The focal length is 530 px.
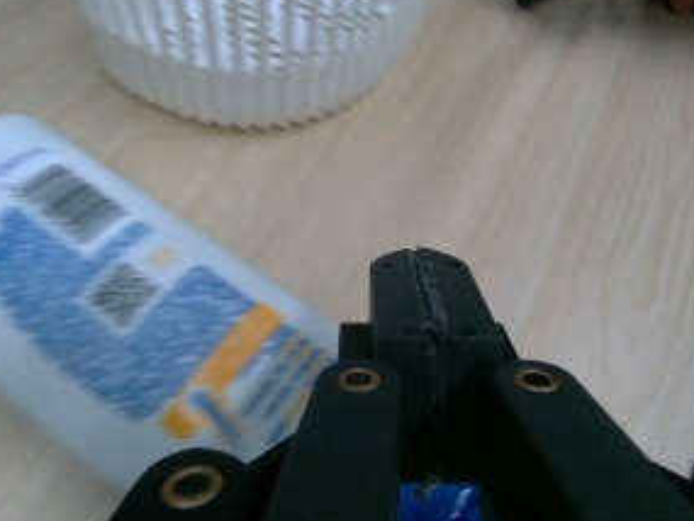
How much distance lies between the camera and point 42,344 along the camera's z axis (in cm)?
12.2

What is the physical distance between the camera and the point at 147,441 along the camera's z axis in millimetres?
116

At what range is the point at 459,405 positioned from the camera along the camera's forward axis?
7.8 cm

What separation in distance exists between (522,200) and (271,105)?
0.328 ft

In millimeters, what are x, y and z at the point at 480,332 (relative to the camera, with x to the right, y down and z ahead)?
(20, 11, 78)

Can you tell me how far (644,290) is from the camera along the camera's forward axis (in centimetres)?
18.5

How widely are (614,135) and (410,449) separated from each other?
20.0 cm

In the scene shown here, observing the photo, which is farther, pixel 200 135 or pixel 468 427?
pixel 200 135

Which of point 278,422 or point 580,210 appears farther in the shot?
point 580,210

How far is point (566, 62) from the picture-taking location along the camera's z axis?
0.248m

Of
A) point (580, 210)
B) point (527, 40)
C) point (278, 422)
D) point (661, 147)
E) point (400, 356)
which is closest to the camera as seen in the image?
point (400, 356)

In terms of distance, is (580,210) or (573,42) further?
(573,42)

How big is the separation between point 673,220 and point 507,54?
0.106 meters

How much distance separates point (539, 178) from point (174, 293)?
0.148 meters

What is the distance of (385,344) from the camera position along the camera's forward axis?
0.257ft

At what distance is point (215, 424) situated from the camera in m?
0.114

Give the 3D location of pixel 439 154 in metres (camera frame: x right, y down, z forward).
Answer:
(0.037, -0.042, 0.207)

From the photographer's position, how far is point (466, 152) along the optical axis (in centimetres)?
20.9

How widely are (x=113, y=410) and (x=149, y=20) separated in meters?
0.116

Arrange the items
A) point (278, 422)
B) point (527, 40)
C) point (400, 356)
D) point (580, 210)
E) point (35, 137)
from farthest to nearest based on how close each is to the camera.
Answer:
point (527, 40) > point (580, 210) > point (35, 137) > point (278, 422) > point (400, 356)

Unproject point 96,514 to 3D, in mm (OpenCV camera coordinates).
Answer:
(-62, 63, 132)

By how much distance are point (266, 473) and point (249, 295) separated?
70 millimetres

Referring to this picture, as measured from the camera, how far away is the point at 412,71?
0.756 feet
